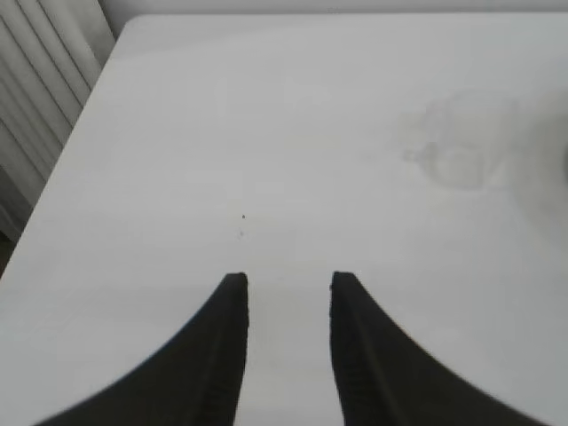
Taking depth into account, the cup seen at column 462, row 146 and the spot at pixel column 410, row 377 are 450 millimetres apart.
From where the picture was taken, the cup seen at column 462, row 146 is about 484 millimetres away.
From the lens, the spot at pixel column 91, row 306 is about 389 millimetres away.
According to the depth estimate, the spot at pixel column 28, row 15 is 491 millimetres from the camera.
